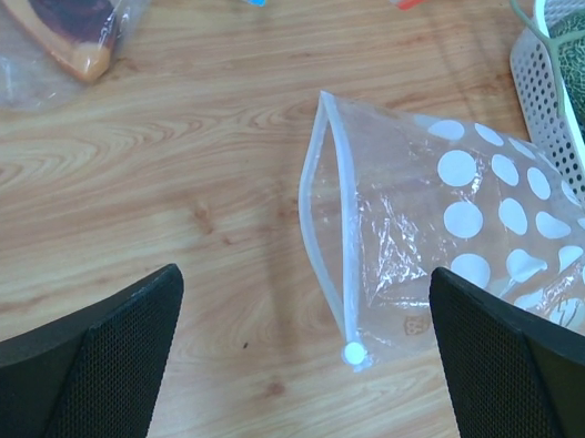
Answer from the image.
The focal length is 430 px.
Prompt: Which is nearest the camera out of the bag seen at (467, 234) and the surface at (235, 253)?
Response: The bag seen at (467, 234).

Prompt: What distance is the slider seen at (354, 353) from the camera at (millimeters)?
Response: 308 mm.

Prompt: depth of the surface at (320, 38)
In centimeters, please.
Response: 49.2 cm.

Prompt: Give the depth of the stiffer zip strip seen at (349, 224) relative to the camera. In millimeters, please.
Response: 318 mm.

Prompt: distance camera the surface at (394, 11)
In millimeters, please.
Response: 520 mm.

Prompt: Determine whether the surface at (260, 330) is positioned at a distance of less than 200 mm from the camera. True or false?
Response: False.

